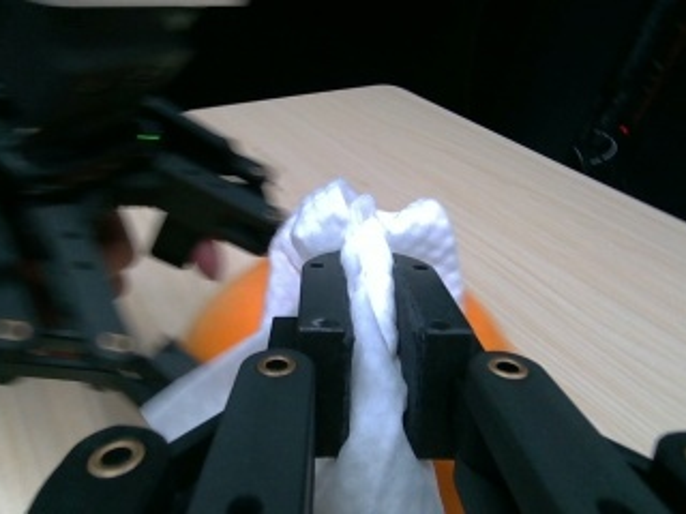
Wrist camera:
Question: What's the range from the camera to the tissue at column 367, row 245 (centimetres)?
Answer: Estimated at 9.9 cm.

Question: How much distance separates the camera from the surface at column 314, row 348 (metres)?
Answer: Depth: 0.073 m.

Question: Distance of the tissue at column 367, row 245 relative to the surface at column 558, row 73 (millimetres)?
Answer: About 1768 mm.

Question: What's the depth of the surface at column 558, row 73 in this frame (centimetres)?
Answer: Looks like 159.6 cm.

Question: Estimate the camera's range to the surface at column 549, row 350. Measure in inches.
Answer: About 12.2 in from the camera.

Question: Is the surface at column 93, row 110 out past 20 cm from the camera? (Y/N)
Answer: N

